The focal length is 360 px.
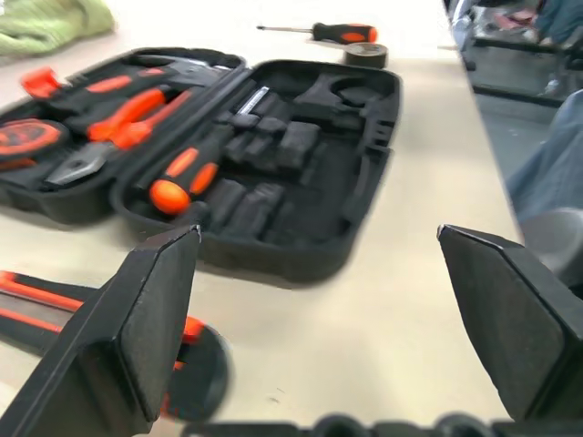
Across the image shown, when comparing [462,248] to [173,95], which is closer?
[462,248]

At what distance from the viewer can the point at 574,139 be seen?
0.822 m

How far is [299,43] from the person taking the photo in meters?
0.455

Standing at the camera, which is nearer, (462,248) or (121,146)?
(462,248)

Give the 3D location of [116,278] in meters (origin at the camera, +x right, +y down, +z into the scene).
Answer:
(-0.034, 0.011, 0.069)

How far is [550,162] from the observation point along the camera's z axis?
896 millimetres

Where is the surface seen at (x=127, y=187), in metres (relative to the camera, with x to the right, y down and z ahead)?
(-0.092, -0.018, 0.201)

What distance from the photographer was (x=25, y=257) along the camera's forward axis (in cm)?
18.4

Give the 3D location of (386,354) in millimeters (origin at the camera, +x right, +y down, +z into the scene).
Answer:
(39, 55, 145)

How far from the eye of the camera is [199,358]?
0.140m

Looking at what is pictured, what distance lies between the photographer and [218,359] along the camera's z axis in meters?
0.139

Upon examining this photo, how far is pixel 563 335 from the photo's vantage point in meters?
0.059

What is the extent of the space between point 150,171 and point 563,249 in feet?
1.264

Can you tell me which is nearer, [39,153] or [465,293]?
[465,293]

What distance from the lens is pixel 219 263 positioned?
7.07 inches

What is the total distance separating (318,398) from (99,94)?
27.6cm

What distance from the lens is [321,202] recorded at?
0.205 meters

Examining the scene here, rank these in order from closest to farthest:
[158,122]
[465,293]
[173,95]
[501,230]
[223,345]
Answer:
[465,293]
[223,345]
[501,230]
[158,122]
[173,95]

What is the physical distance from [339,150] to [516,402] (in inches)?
7.87

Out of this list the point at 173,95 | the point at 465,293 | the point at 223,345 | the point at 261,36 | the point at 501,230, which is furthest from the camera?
the point at 261,36

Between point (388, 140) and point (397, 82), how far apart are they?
94 millimetres

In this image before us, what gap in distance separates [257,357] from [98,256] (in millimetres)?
101

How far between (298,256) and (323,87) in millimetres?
189
